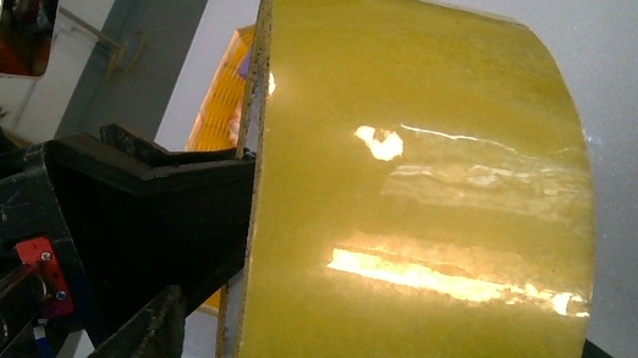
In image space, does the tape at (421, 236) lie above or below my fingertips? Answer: above
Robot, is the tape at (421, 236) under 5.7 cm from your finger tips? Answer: yep
